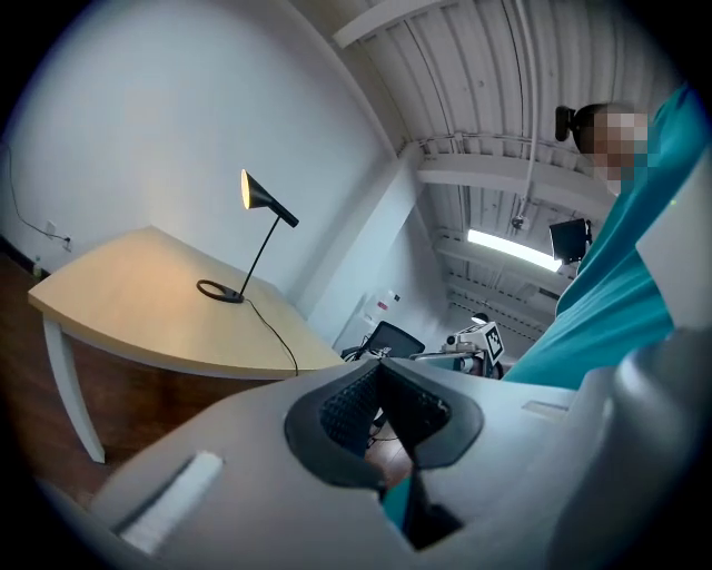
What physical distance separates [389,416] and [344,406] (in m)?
0.045

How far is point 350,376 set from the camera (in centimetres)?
8.5

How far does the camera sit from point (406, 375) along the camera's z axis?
8.1 centimetres

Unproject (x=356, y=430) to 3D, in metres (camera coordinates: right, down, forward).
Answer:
(-0.001, 0.087, 0.079)

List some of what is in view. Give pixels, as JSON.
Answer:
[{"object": "lamp", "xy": [261, 202]}]

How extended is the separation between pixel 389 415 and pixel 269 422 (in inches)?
3.06

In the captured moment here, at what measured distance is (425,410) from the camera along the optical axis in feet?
0.213

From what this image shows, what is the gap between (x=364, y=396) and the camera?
3.45 inches

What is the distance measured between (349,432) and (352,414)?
0.011m

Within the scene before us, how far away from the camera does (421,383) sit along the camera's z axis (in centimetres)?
7.2

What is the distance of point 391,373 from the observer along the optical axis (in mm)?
90

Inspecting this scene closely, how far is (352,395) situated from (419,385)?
3.5 cm

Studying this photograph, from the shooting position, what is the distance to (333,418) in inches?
2.57

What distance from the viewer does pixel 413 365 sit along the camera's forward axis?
0.094 metres

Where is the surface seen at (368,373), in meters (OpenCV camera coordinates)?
(0.006, 0.054, 0.092)
